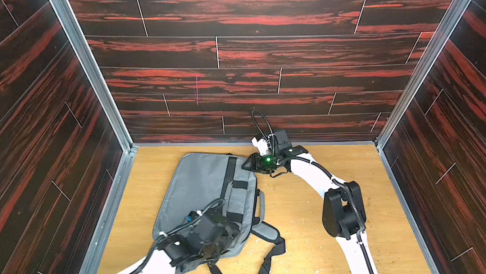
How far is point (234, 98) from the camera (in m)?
1.045
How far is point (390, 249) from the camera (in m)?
0.915
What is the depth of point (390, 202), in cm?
103.0
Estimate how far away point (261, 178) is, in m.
1.100
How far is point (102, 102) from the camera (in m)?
1.041
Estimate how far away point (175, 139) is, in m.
1.236
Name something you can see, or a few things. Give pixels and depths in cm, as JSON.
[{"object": "grey zippered laptop bag", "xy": [186, 180], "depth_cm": 103.2}]
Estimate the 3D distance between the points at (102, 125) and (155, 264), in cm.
77.4
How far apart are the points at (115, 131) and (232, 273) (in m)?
0.785
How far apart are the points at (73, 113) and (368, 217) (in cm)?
109.7
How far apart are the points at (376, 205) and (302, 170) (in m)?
0.453
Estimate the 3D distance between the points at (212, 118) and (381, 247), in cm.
81.2
